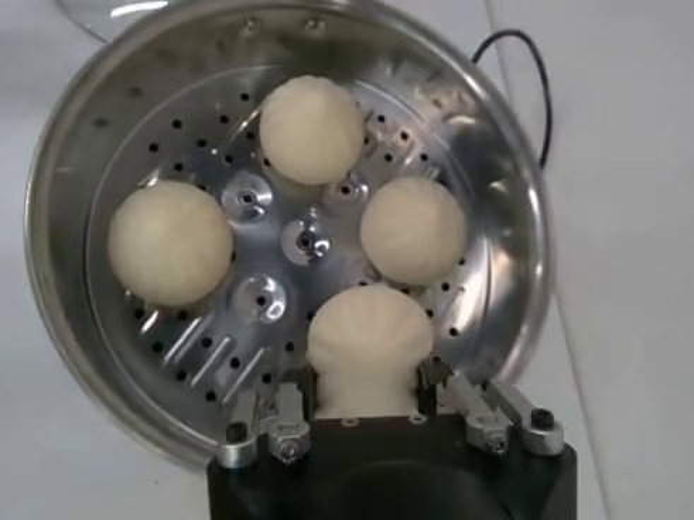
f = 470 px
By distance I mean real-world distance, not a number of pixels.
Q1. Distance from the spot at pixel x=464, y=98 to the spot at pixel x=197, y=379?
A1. Around 25.8 cm.

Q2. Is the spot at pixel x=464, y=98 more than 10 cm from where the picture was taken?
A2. Yes

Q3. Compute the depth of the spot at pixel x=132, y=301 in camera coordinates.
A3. 29.8 cm, roughly.

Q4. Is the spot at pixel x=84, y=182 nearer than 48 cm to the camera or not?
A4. Yes

